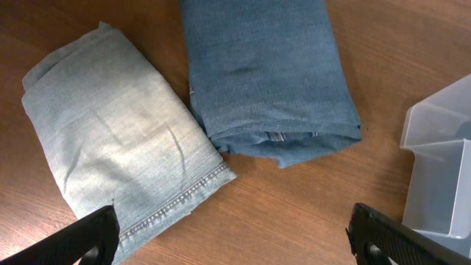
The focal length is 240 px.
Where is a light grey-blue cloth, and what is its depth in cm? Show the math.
Pixel: (135, 159)
Opposite edges: (55, 180), (174, 93)
Apparent size = sqrt((174 - 55)^2 + (180 - 93)^2) = 147 px
Actual size: about 15.9 cm
Depth = focal length * actual size / apparent size = 240 * 15.9 / 147 = 26.0 cm
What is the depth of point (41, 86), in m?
0.268
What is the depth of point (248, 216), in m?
0.296
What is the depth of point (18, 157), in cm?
30.3
